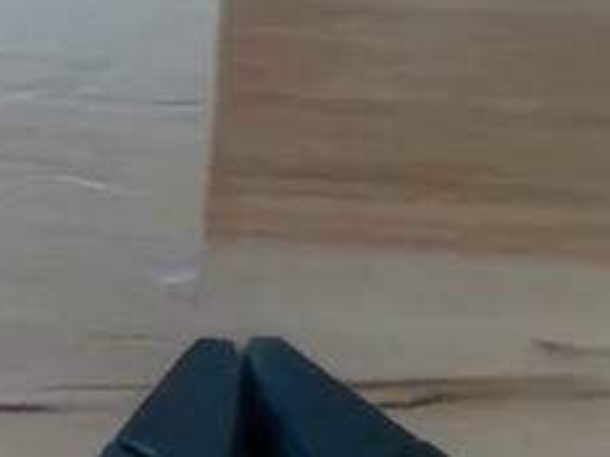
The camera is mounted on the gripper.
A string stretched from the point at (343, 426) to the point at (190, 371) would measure 2cm.
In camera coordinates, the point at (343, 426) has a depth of 8cm.
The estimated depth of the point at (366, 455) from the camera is 7cm.
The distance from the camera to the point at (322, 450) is 8cm.
